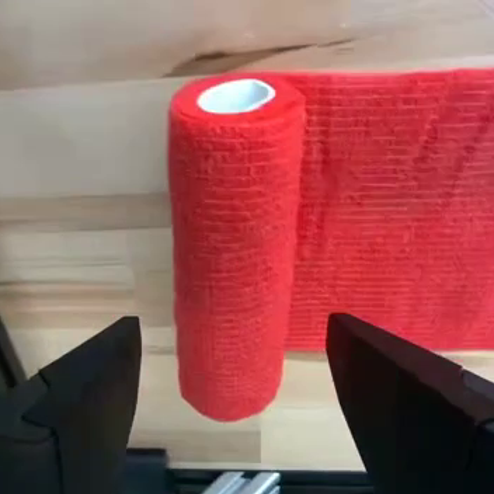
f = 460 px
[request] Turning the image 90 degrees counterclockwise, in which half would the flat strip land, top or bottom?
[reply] top
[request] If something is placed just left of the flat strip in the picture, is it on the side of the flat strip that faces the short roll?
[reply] yes
